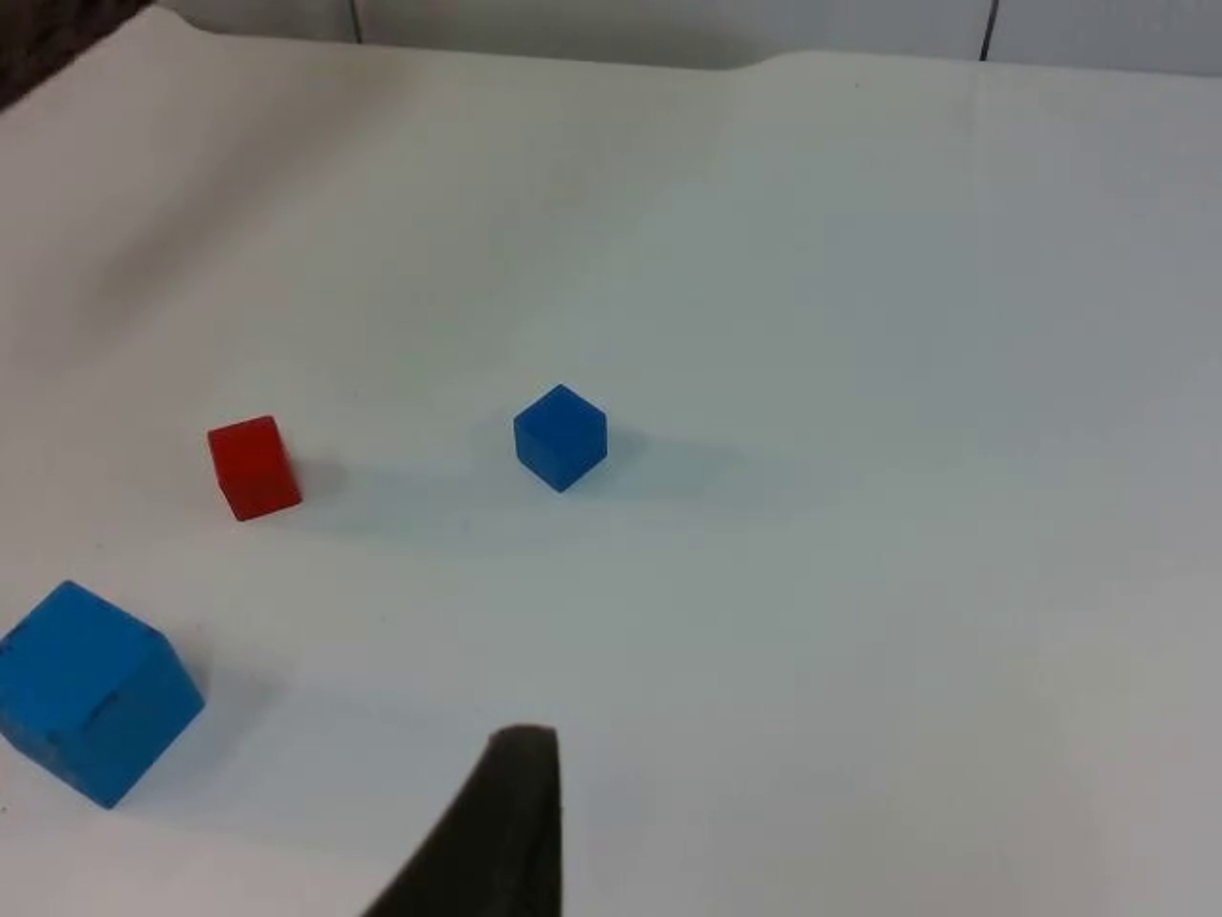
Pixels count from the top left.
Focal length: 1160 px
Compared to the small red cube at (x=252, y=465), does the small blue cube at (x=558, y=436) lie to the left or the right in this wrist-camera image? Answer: right
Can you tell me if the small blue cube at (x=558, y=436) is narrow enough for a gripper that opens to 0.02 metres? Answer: no
